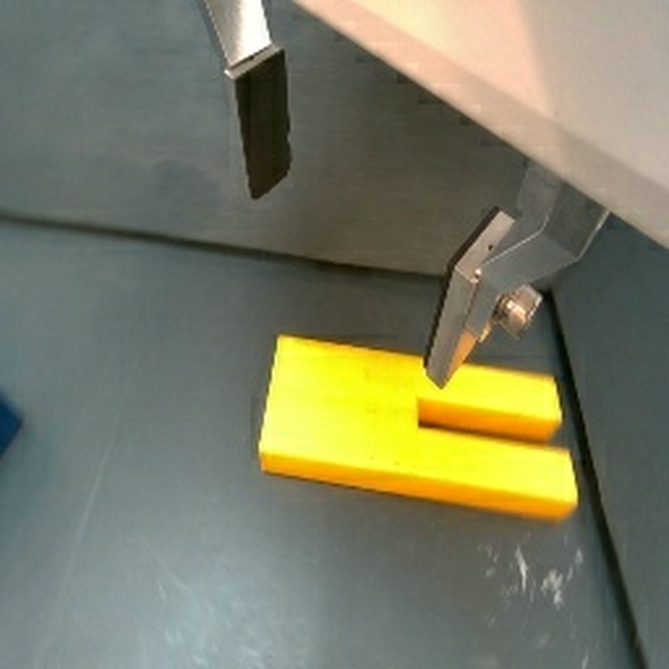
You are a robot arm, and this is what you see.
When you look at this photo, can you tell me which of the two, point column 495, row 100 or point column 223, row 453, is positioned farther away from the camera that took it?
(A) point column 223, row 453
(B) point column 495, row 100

A

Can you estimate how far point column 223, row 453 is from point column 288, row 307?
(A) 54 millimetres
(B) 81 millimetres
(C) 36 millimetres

B

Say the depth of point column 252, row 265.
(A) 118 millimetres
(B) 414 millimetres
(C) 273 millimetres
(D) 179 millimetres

C

